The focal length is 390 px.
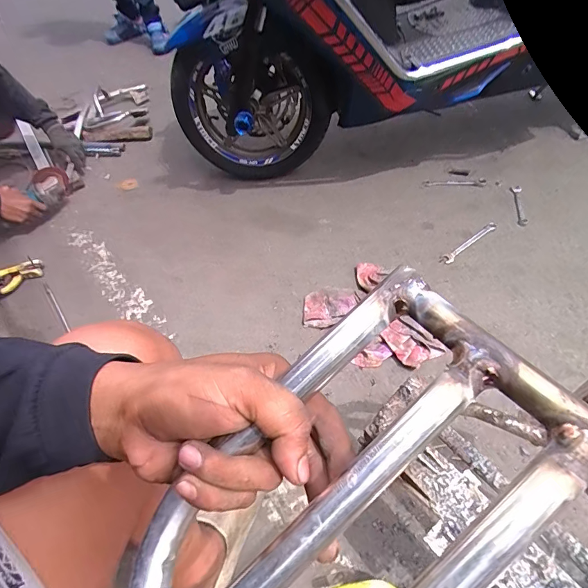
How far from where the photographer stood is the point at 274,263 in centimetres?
108.1

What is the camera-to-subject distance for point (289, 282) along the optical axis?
3.443 ft

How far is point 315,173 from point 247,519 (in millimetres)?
1016

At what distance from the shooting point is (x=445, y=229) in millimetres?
1088

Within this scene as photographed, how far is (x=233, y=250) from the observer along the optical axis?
1146 mm

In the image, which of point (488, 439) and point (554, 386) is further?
point (488, 439)

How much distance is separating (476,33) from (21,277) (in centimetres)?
140.5

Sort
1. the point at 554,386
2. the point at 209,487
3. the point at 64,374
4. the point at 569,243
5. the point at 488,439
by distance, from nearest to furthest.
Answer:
the point at 554,386
the point at 209,487
the point at 64,374
the point at 488,439
the point at 569,243

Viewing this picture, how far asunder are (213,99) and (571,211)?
1.16 metres

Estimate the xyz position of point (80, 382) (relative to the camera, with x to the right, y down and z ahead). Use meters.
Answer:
(-0.124, 0.052, 0.227)

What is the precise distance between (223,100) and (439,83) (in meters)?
0.65

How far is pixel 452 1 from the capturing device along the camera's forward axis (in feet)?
3.74

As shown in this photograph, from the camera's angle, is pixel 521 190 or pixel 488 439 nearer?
pixel 488 439

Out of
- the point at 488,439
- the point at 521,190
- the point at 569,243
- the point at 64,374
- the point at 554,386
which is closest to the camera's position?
the point at 554,386

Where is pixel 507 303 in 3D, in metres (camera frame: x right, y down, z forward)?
(0.507, 0.022, 0.925)

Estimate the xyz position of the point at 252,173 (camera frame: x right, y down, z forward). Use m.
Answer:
(-0.140, -0.405, 1.301)

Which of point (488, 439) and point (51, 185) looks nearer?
point (488, 439)

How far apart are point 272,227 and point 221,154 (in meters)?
0.32

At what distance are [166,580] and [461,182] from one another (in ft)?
4.17

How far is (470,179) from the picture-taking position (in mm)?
1219

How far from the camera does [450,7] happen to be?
1129mm

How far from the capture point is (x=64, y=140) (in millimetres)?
1433

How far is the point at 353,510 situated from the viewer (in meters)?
0.18
